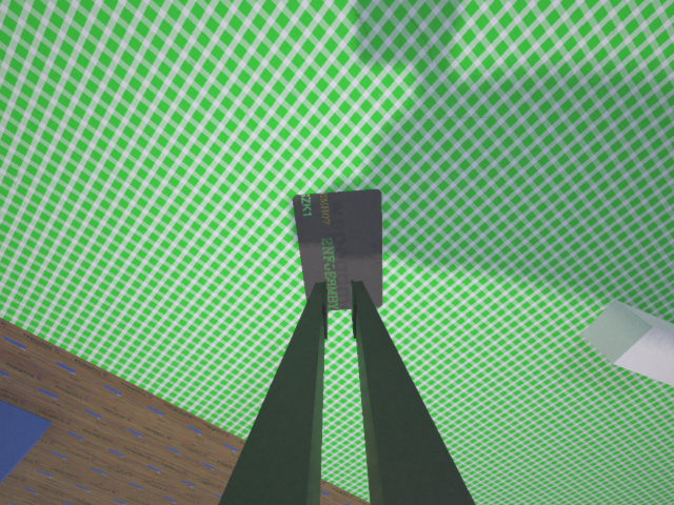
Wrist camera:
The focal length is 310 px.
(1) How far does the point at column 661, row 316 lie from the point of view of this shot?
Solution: The depth of the point at column 661, row 316 is 0.229 m.
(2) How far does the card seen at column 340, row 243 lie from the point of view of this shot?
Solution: The depth of the card seen at column 340, row 243 is 0.200 m.
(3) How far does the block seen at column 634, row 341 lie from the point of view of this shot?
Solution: The depth of the block seen at column 634, row 341 is 0.202 m.
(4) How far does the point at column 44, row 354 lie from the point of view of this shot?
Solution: The depth of the point at column 44, row 354 is 1.219 m.
